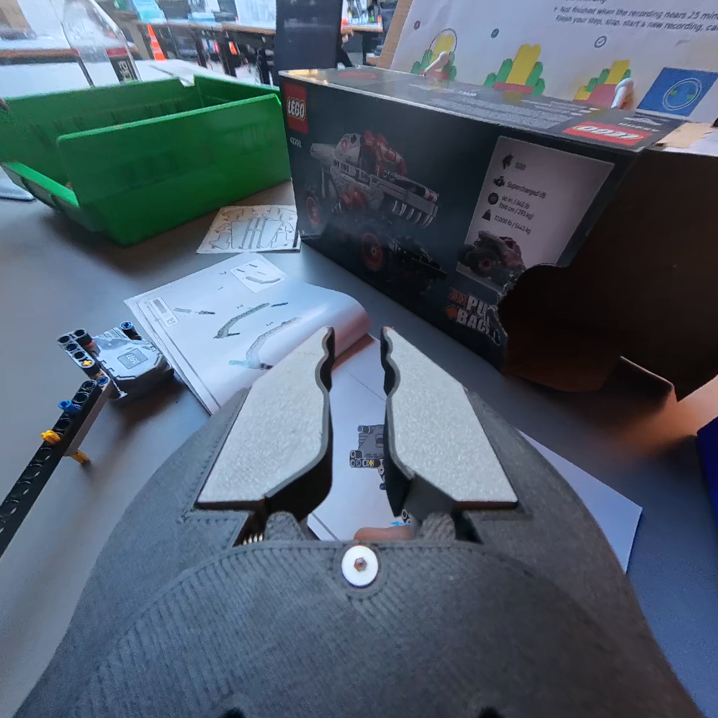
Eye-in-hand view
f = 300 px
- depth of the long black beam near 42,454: 15.0 cm
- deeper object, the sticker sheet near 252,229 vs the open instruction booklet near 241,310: The sticker sheet
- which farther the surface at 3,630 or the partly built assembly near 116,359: The partly built assembly near 116,359
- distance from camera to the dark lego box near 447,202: 19.0 cm
